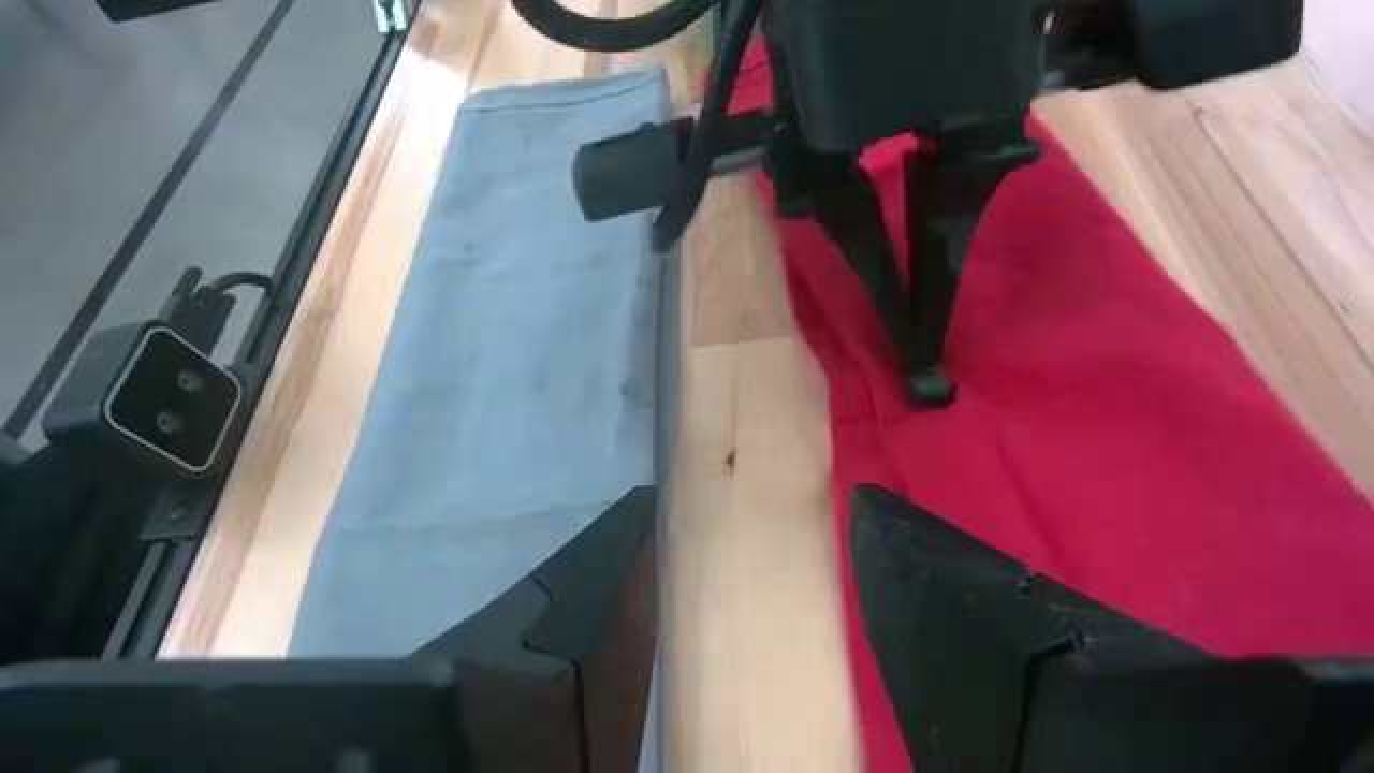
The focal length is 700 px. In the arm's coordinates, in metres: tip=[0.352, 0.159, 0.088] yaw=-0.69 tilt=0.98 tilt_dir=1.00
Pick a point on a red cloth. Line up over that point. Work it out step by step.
Red cloth: at (1119, 458)
Where the gripper would land: (791, 666)
Offset right in the picture ≈ 0.099 m
Offset up in the picture ≈ 0.052 m
Picture right, in the arm's axes = (cos(yaw), sin(yaw)) = (cos(-0.69), sin(-0.69)) = (0.771, -0.637)
Picture up, in the arm's axes = (-sin(yaw), cos(yaw)) = (0.637, 0.771)
Move = offset right × picture right + offset up × picture up = 0.099 × (0.771, -0.637) + 0.052 × (0.637, 0.771) = (0.109, -0.023) m
Target = tip + move = (0.352, 0.159) + (0.109, -0.023) = (0.461, 0.136) m
Length of the move = √(0.109² + (-0.023)²) = 0.111 m
Lined up before the move (within 0.02 m)? 0.111 ≥ 0.02, so no
